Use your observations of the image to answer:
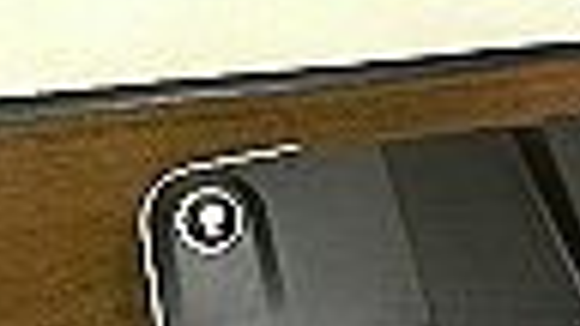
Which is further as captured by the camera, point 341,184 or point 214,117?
point 214,117

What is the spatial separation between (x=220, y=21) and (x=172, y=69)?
0.106 meters

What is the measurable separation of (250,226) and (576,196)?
0.337m

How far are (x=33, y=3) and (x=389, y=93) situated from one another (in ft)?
1.730

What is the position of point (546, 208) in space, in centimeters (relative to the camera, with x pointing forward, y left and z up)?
(56.4, -27.7, -4.9)

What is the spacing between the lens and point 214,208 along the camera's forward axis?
47.3 cm

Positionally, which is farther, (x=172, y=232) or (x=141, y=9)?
(x=141, y=9)

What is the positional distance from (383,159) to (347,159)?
0.037 meters

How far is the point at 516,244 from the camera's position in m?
0.542

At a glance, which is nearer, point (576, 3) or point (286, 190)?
point (286, 190)

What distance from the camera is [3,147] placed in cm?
69.0

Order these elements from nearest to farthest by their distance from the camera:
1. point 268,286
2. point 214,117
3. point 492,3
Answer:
point 268,286 < point 214,117 < point 492,3

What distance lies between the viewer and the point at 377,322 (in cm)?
46.2

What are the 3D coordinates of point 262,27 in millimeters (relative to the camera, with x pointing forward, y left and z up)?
(866, 39, 209)

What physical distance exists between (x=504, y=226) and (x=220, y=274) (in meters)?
0.295

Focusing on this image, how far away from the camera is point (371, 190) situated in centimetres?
50.8

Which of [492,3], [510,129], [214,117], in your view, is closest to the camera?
[510,129]

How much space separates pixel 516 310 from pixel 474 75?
0.475m

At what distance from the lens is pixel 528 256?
53.7cm

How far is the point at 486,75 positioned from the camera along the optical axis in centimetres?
87.3

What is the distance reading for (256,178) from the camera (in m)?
0.496

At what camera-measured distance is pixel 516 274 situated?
526 mm

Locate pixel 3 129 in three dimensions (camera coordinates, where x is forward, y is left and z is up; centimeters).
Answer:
(75.8, 36.7, 4.2)
